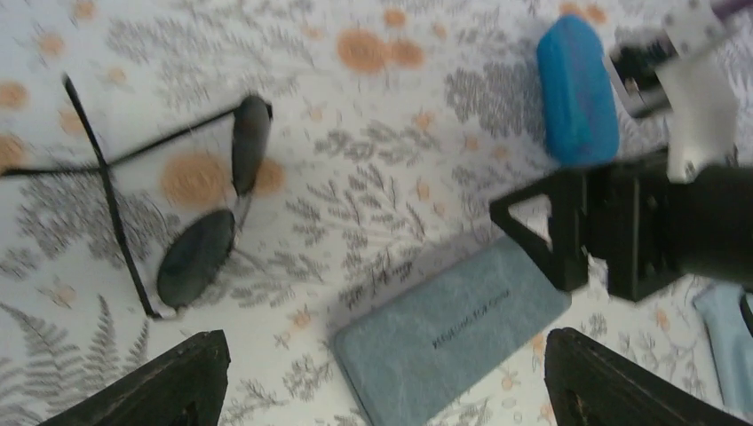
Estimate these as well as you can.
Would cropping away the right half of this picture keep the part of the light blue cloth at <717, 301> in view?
no
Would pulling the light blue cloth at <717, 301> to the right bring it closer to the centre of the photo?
no
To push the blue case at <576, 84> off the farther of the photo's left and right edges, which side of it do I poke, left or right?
right
